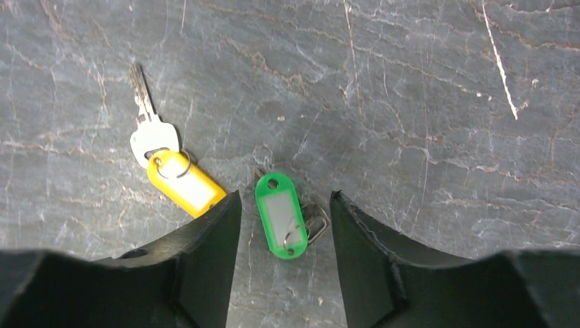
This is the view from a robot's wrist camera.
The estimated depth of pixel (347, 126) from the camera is 6.5 in.
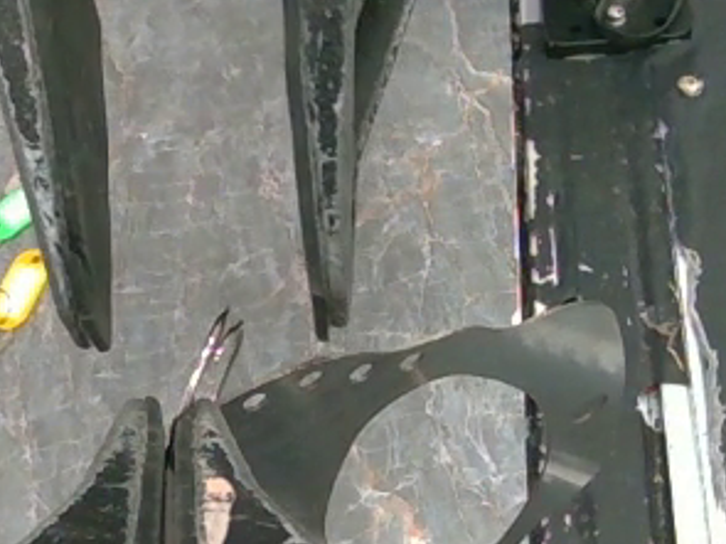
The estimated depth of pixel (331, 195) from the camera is 5.6 in.
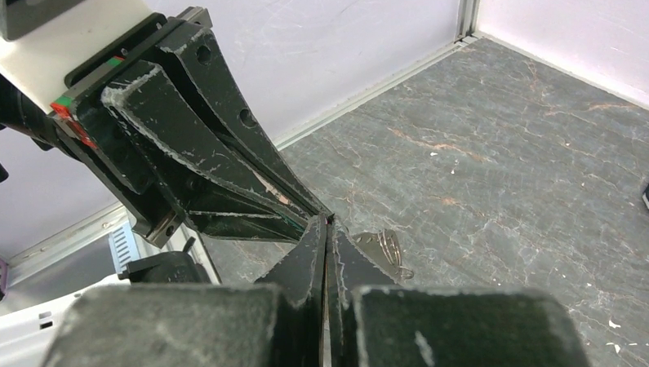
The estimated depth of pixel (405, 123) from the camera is 24.7 in.
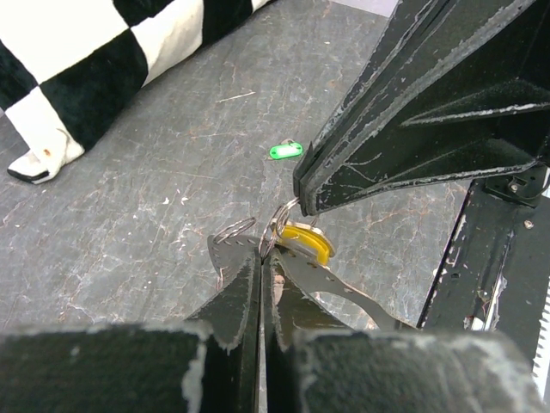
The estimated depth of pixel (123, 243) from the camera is 18.5 in.
